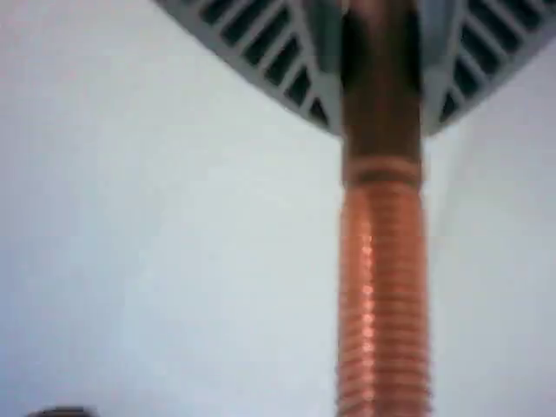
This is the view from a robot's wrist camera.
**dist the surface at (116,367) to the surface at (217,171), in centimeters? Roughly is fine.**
About 18cm.

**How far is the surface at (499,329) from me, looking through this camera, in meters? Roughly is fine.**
Roughly 0.26m from the viewpoint.

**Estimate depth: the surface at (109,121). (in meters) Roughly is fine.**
It's 0.19m away.

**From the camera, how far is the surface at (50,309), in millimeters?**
It's 261mm away.

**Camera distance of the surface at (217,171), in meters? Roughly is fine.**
Maybe 0.20m.

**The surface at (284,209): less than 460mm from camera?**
yes

